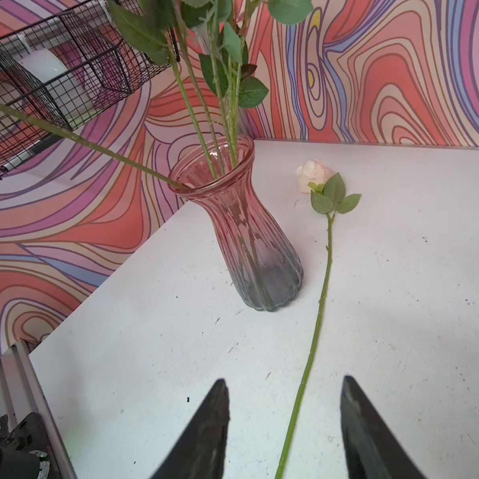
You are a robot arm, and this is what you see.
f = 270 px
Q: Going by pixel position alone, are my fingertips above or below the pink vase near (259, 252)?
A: Below.
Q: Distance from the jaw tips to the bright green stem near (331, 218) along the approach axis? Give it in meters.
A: 0.382 meters.
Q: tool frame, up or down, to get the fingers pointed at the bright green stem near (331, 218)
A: Down.
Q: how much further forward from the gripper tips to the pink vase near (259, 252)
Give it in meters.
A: 0.223 meters.
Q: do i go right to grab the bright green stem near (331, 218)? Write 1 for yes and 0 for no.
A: 1
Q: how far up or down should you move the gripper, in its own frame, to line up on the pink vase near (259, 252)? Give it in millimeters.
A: 73 millimeters down.
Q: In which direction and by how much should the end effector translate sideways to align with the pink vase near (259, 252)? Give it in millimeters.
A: 21 millimeters left.
